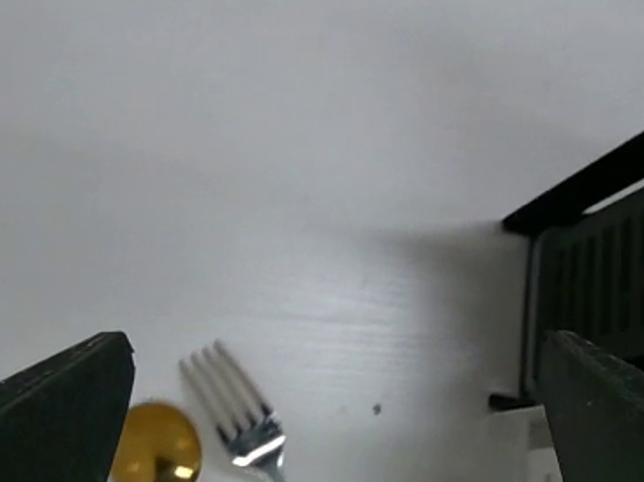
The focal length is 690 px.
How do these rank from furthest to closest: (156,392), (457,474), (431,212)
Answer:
(431,212) > (457,474) > (156,392)

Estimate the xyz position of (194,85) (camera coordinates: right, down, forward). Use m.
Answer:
(-0.065, -0.080, 0.364)

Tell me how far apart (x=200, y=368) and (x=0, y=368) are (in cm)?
8.5

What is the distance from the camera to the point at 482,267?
377 mm

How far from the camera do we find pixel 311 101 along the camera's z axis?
14.93 inches

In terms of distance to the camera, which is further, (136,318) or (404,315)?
(404,315)

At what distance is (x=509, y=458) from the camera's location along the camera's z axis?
1.148 feet

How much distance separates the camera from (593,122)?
0.426m

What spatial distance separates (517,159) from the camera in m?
0.403

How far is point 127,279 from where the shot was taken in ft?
1.076

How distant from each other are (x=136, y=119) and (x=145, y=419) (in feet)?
0.484

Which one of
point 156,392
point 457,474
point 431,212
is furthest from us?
point 431,212

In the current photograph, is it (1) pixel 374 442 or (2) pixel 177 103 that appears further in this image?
(2) pixel 177 103

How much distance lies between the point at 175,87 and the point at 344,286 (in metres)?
0.134

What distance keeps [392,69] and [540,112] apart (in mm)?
97

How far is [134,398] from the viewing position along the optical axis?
31.4 cm

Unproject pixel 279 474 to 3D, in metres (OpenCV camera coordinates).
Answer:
(-0.020, 0.109, 0.318)

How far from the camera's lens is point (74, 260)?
32.5cm

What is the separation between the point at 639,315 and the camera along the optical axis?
0.266 metres

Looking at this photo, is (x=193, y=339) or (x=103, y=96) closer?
(x=193, y=339)

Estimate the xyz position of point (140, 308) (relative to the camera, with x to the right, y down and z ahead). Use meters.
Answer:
(-0.085, 0.031, 0.326)

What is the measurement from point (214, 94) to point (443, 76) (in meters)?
0.135

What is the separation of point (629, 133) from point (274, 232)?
241 mm
